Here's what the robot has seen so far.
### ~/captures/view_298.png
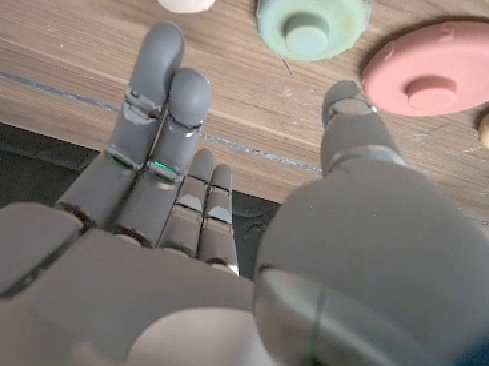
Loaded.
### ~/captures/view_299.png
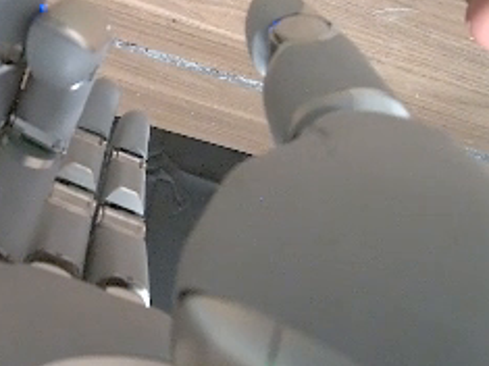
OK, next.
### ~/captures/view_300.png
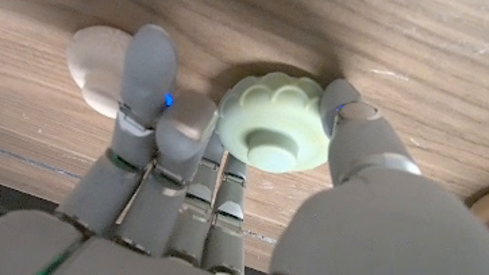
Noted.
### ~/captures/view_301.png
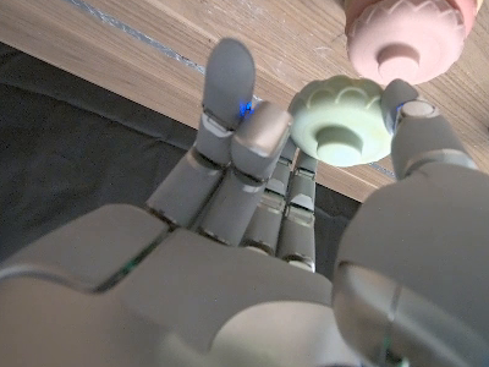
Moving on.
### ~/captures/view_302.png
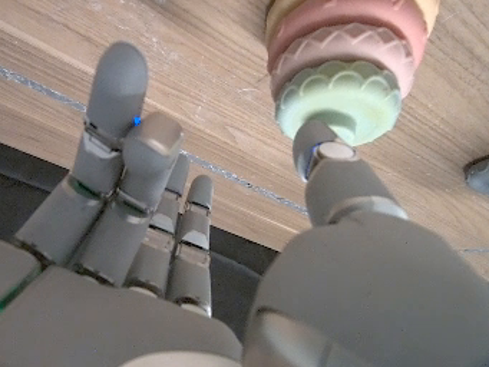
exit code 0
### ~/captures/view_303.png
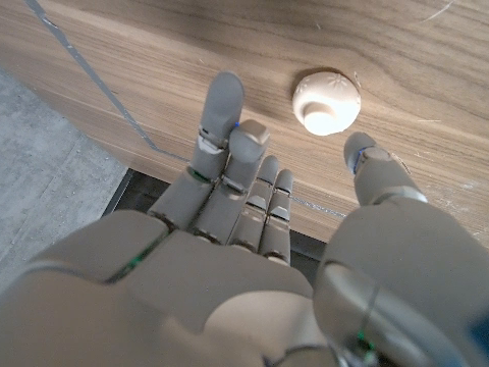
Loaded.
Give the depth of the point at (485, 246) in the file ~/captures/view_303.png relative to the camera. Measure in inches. 11.1 inches.
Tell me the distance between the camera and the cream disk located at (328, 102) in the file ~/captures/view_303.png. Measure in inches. 6.2 inches.
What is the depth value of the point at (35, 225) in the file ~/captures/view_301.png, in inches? 19.8 inches.
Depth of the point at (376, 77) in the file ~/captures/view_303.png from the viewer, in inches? 5.8 inches.
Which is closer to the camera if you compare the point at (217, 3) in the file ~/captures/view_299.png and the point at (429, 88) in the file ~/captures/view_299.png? The point at (217, 3) in the file ~/captures/view_299.png.
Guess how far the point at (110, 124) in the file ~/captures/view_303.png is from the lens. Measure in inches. 17.3 inches.
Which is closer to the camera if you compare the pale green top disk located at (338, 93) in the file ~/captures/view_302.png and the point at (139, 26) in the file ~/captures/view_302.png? The pale green top disk located at (338, 93) in the file ~/captures/view_302.png.
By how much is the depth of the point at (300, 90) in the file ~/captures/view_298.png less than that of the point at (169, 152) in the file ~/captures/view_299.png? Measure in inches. 15.3 inches.
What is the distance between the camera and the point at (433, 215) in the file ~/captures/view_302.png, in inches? 19.3 inches.
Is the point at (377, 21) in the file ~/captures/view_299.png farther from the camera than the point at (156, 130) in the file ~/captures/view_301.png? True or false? False.
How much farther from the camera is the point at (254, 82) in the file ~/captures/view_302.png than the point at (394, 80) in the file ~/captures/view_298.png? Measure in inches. 2.8 inches.
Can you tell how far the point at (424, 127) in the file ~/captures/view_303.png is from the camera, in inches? 6.5 inches.
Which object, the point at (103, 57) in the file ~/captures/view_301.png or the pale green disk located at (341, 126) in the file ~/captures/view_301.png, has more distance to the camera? The point at (103, 57) in the file ~/captures/view_301.png.
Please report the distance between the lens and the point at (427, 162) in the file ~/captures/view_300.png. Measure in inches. 7.1 inches.
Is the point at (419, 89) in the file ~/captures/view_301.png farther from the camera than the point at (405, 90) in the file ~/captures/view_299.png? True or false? False.
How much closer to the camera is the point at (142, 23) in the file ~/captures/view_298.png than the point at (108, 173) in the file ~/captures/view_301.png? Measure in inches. 13.1 inches.
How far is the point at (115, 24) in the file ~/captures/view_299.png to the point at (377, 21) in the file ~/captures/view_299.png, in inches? 6.9 inches.
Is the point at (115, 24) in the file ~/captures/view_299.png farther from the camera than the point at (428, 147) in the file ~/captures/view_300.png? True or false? True.
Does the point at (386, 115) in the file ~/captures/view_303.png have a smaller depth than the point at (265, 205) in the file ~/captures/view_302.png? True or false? True.
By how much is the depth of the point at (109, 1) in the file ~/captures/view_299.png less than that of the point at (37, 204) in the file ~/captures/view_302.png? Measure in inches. 7.7 inches.
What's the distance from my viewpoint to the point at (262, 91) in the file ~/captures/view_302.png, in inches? 11.7 inches.
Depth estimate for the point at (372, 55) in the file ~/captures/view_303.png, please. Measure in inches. 5.4 inches.
